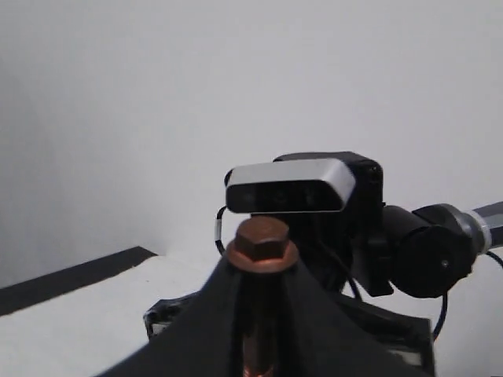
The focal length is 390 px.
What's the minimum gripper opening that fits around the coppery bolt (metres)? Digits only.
0.014
